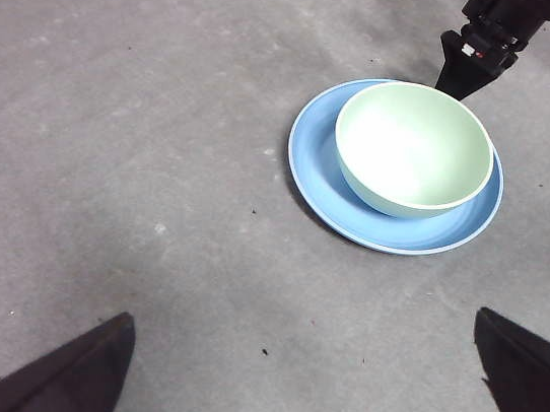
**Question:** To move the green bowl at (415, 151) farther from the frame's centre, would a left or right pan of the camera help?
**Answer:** Left.

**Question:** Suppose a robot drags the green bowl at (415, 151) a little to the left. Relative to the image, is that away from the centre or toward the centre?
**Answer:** Toward the centre.

